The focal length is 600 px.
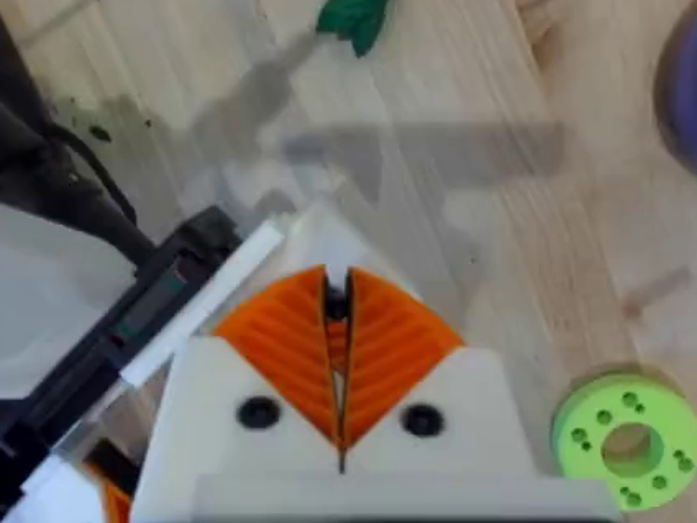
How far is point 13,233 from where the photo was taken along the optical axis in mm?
149

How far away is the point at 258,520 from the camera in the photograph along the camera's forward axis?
0.103 meters

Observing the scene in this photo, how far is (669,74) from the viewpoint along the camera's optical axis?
1.122 ft

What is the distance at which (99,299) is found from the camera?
180mm

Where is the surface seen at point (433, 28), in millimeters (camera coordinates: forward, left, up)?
(359, -50, 139)

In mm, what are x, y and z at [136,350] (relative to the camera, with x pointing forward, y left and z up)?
(191, 68, -29)

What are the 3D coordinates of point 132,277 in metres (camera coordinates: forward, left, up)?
(0.187, 0.068, -0.005)

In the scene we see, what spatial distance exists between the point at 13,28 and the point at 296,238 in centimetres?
28.9

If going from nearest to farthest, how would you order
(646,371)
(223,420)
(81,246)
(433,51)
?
(223,420), (81,246), (433,51), (646,371)

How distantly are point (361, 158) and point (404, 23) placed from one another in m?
0.083

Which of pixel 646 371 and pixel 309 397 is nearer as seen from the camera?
pixel 309 397

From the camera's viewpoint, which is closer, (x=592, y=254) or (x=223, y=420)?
(x=223, y=420)

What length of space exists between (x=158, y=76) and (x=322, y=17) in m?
0.108

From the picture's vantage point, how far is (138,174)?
1.241 feet

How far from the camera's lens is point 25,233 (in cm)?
15.3

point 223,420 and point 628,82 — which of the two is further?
point 628,82

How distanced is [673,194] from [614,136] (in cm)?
5.1

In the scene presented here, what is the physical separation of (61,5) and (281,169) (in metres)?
0.167

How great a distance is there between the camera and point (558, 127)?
1.205ft

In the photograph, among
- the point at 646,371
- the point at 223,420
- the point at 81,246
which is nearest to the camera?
the point at 223,420

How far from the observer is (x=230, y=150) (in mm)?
374

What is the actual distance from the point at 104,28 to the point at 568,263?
0.322 metres

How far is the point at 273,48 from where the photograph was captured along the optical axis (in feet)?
1.190
